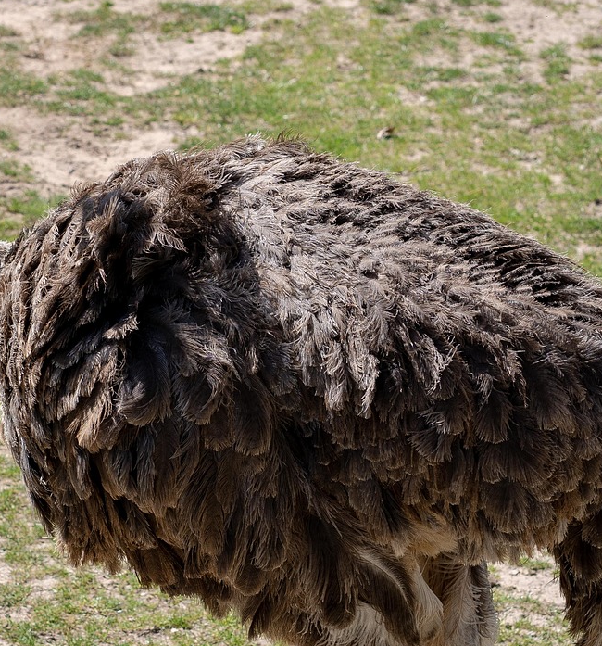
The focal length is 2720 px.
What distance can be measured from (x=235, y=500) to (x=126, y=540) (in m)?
0.61

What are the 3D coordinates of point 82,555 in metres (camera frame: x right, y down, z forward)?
(-0.67, 0.72, 8.37)

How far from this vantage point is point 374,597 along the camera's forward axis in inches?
305

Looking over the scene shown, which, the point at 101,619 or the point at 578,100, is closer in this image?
the point at 101,619

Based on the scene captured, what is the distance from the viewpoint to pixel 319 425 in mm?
7430

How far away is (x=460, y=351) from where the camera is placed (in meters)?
7.46

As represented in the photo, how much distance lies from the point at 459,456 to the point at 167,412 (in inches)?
31.5

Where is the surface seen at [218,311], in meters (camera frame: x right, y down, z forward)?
(-0.23, -0.03, 7.64)

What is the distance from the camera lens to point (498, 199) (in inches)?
647

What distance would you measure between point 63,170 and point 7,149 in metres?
0.61

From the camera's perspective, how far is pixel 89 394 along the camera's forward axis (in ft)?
24.8

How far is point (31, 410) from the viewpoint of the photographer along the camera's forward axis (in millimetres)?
7926

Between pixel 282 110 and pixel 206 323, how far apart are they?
10721 millimetres

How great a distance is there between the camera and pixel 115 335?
756cm

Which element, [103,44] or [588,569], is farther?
[103,44]

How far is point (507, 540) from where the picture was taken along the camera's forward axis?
7613mm

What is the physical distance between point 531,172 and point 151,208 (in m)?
9.28

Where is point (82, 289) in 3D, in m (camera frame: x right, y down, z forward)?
(-0.63, -0.10, 7.82)

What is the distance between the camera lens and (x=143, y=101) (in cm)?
1855

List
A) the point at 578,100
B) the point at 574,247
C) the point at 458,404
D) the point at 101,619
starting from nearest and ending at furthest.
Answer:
the point at 458,404, the point at 101,619, the point at 574,247, the point at 578,100

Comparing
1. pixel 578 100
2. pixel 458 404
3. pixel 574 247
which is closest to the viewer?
pixel 458 404

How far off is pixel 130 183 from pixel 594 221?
8015 mm

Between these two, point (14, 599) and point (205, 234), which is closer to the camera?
point (205, 234)
